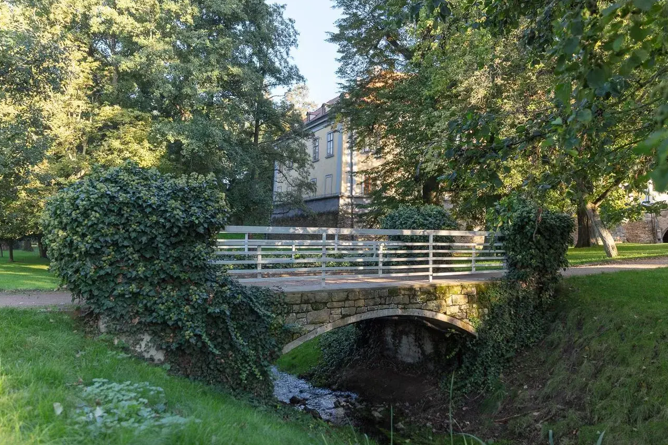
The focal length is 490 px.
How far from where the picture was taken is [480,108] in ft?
45.0

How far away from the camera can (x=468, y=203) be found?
546cm

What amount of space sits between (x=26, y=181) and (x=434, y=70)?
12645mm

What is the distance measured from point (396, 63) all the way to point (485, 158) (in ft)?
52.3

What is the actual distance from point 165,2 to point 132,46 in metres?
2.11

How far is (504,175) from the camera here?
13.4 m

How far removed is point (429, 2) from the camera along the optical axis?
4946mm

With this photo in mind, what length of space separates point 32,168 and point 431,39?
12.2 metres

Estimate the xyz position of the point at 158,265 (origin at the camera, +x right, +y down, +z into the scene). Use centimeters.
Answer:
(-230, 57, 646)

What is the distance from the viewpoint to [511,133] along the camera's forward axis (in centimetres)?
1189

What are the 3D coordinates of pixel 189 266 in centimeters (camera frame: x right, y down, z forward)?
(-196, 60, 668)

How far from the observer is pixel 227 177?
19.6 meters

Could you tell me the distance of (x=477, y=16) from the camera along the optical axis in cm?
817

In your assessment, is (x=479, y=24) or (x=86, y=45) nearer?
(x=479, y=24)

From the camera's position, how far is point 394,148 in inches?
775

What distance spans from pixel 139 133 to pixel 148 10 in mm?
4520

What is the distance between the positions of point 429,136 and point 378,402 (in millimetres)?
8459

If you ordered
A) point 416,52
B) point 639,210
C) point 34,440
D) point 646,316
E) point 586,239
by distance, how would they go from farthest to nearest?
point 586,239
point 416,52
point 646,316
point 639,210
point 34,440

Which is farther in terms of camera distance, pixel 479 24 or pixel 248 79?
pixel 248 79

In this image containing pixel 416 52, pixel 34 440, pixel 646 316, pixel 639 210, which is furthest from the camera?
pixel 416 52

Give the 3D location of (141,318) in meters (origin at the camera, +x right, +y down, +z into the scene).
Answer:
(-2.51, 1.25, 6.39)

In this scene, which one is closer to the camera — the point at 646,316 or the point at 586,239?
the point at 646,316

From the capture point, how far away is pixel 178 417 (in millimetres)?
4011
